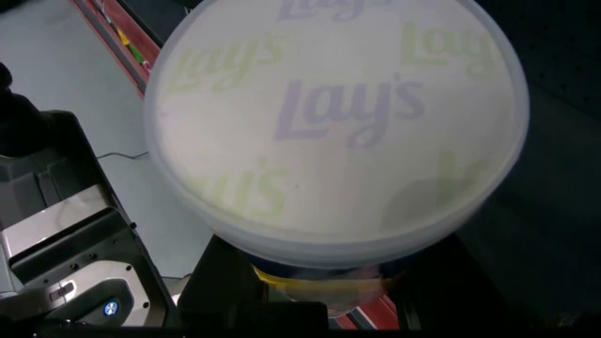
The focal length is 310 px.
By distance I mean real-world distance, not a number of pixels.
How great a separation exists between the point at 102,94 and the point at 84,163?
128.0 cm

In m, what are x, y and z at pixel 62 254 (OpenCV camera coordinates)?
(-0.347, 0.124, 0.449)

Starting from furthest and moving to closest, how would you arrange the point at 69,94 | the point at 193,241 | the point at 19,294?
the point at 69,94
the point at 193,241
the point at 19,294

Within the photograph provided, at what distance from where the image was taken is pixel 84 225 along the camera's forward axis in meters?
0.46

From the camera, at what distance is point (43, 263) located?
0.44 m

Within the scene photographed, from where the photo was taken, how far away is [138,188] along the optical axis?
4.423 feet

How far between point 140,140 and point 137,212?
344 millimetres

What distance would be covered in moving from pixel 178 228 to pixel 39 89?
45.64 inches

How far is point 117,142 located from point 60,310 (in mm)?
1179

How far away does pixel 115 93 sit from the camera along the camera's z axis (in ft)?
5.10

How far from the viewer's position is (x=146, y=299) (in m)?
0.40

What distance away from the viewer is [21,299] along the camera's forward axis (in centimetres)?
41.0

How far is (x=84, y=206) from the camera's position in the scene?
47.4 centimetres

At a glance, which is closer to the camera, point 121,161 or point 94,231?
point 94,231

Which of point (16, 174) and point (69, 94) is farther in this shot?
point (69, 94)

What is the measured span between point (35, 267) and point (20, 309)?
0.06 metres

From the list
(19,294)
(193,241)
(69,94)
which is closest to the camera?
(19,294)

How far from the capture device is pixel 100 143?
1429 millimetres

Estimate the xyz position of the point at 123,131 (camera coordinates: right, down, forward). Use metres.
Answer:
(-0.830, -0.180, 1.444)

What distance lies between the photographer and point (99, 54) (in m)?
1.70

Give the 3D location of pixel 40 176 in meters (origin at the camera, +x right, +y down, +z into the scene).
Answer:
(-0.420, 0.009, 0.496)
